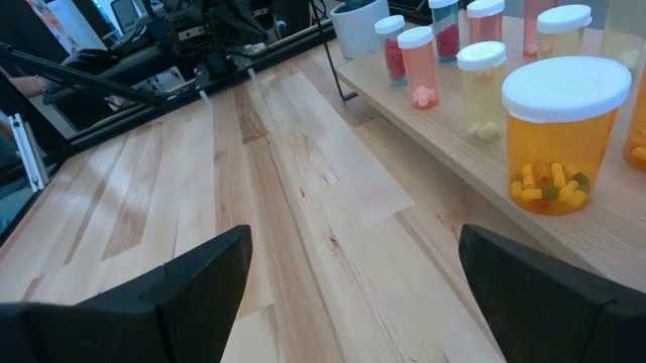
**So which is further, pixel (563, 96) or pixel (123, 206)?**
pixel (123, 206)

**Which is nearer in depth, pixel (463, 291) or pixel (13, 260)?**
pixel (463, 291)

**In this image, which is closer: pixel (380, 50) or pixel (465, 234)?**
pixel (465, 234)

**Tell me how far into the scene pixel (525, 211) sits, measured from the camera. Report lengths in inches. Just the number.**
6.9

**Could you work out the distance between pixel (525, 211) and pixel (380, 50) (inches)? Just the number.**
12.3

